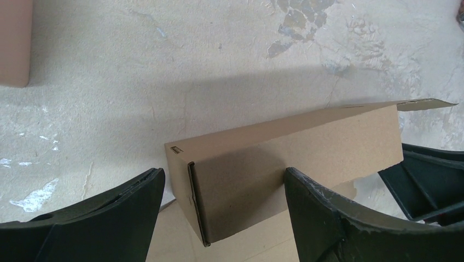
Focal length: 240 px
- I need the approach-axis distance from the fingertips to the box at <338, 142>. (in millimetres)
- About 27 millimetres
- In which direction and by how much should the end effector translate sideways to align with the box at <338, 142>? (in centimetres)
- Right: 8.2 centimetres
